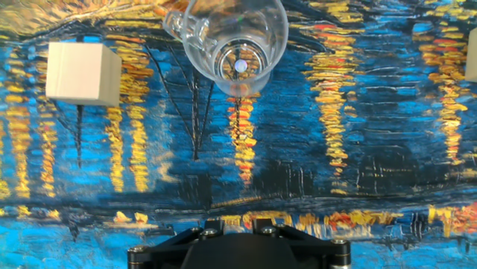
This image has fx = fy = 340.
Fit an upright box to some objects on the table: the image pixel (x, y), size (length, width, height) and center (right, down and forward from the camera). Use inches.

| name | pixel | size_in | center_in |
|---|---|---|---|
| beige wooden cube | [78, 73] | [2.5, 2.4, 2.3] | [-6.8, -2.5, 15.5] |

